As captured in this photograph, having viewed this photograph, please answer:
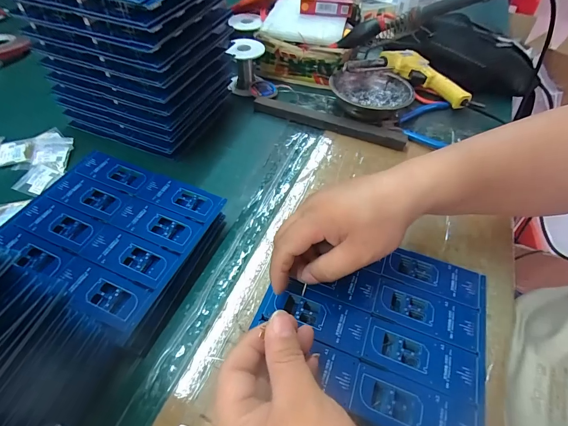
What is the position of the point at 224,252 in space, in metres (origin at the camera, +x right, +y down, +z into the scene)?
(-0.065, 0.043, 0.351)

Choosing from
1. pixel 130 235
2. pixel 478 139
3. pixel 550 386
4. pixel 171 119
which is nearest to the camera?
pixel 550 386

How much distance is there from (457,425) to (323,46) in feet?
1.657

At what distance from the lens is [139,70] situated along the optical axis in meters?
0.348

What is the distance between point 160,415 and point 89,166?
0.284 m

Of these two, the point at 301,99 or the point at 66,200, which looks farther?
the point at 301,99

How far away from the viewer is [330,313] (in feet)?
0.941

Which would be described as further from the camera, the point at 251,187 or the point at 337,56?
the point at 337,56

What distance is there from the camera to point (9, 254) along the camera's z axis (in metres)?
0.162

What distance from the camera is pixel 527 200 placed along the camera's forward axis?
298 mm

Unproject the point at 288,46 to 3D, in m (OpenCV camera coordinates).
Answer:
(0.007, -0.270, 0.518)

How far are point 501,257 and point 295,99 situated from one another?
36.9cm

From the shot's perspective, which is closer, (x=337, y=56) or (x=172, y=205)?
(x=172, y=205)

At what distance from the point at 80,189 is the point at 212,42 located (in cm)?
24.8

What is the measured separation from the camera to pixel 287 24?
524 millimetres

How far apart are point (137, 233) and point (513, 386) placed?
36.1 centimetres

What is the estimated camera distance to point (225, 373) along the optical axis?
0.629 ft

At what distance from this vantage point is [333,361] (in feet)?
0.862

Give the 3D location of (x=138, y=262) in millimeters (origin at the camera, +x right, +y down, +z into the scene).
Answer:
(-139, 48, 304)

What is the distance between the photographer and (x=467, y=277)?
313 mm

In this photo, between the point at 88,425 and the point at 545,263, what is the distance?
2.940 ft

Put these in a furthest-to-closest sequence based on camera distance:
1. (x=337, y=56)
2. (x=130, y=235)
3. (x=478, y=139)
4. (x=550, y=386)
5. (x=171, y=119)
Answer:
(x=337, y=56) → (x=171, y=119) → (x=130, y=235) → (x=478, y=139) → (x=550, y=386)

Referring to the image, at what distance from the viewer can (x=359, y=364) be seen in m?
0.262
